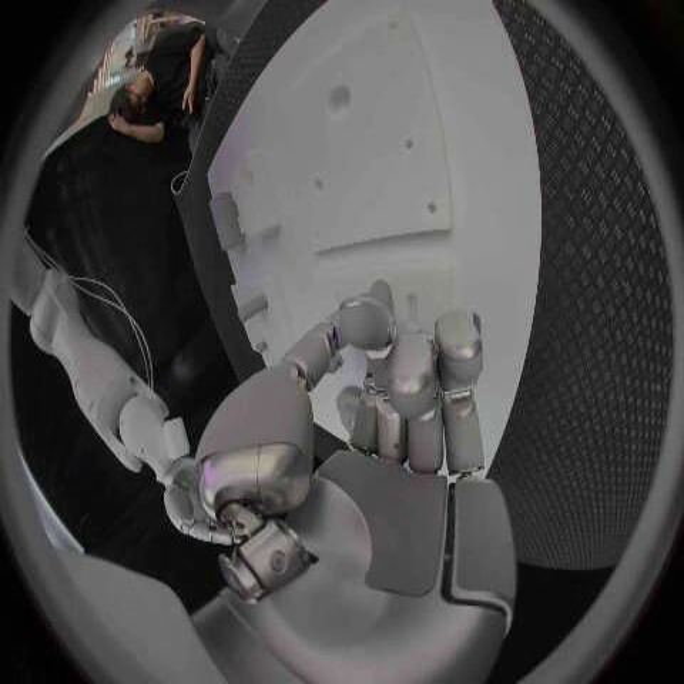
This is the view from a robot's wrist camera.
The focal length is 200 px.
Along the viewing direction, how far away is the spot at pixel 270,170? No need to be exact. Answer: 152 mm
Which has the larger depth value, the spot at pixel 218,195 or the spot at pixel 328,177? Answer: the spot at pixel 218,195
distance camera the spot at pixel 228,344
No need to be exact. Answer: 490 mm
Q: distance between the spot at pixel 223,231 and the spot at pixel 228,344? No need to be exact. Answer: 366 mm
